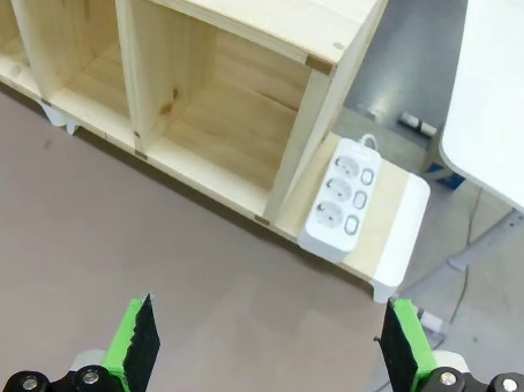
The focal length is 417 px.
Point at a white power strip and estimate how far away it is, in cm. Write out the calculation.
Pixel: (343, 192)
Edge pixels: (318, 191), (364, 210)
Size in the image = √((364 − 318)² + (210 − 191)²) = 50 px
Real size ≈ 6.8 cm
Distance from the camera = focal length × real size ÷ size in the image = 417 × 6.8 ÷ 50 = 56.7 cm
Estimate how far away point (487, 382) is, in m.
1.42
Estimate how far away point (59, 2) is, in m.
0.50
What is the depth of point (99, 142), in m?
0.64
